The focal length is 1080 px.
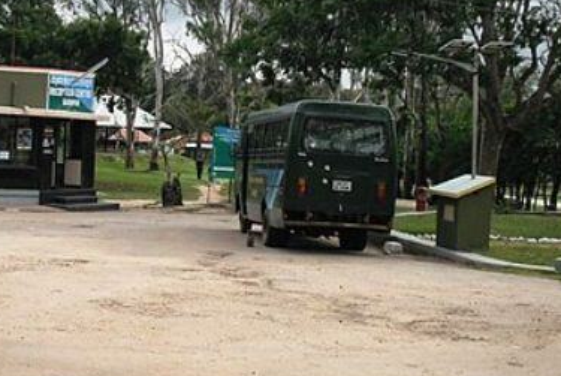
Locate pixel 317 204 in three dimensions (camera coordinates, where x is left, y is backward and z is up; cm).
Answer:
(-72, -2147, -32)

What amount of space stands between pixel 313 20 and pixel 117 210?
940 centimetres

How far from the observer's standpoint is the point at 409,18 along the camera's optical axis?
3361 centimetres

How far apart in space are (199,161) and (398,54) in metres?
28.8

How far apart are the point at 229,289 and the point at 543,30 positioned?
23511 mm

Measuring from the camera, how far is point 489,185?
22.2 metres

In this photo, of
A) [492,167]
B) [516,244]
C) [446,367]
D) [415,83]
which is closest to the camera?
[446,367]

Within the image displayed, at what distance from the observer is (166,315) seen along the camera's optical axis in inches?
466

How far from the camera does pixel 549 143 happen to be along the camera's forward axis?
51650 mm

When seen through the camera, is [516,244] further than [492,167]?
No

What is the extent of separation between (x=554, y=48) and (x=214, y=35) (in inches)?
816

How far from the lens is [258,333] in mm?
10901

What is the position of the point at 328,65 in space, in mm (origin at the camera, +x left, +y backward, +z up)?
(-1491, -34188, 3856)

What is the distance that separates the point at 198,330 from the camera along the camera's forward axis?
1090 centimetres

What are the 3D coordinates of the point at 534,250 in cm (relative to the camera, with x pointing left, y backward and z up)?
(-526, -2319, -130)

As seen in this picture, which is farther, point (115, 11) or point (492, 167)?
point (115, 11)

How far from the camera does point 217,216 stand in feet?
115

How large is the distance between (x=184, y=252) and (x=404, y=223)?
11840 millimetres

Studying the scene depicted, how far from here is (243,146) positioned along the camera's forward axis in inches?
1093

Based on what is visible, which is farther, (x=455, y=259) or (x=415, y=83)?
(x=415, y=83)

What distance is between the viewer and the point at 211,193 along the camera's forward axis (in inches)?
1895

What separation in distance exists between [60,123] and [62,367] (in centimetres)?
2792

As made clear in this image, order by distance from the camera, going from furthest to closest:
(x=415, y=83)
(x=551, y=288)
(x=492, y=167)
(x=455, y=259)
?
1. (x=415, y=83)
2. (x=492, y=167)
3. (x=455, y=259)
4. (x=551, y=288)
